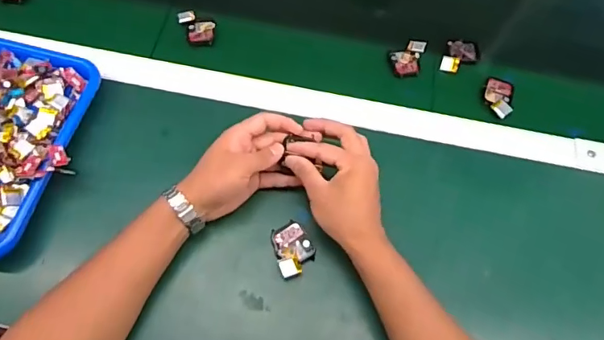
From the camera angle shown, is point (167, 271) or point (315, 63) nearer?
point (167, 271)

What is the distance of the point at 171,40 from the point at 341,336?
0.417 metres

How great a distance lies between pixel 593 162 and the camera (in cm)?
56.5

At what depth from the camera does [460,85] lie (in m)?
0.604

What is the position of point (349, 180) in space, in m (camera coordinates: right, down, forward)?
(0.045, 0.010, 0.452)

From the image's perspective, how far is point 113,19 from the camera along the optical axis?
0.609 meters

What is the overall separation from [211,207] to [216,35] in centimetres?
25.9

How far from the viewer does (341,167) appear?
0.460 meters

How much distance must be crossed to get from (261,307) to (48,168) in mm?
261

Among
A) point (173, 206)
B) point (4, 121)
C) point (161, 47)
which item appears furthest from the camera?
point (161, 47)

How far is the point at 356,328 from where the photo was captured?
47.2 cm

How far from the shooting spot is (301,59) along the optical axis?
2.059 feet

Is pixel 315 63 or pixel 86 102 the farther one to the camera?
pixel 315 63

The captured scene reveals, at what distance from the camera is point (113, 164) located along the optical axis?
0.557 m

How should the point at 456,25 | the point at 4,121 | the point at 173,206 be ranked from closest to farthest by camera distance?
1. the point at 173,206
2. the point at 4,121
3. the point at 456,25

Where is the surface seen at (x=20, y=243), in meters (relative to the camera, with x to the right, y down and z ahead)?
(-0.294, 0.077, 0.489)

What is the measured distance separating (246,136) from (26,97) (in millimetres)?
269

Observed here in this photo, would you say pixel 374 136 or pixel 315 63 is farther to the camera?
pixel 315 63

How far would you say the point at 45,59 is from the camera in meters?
0.544

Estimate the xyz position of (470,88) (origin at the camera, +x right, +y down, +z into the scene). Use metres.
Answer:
(0.215, -0.104, 0.602)

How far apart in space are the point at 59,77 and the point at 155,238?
0.243 metres

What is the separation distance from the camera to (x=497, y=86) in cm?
60.6

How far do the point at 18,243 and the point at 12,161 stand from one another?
87mm
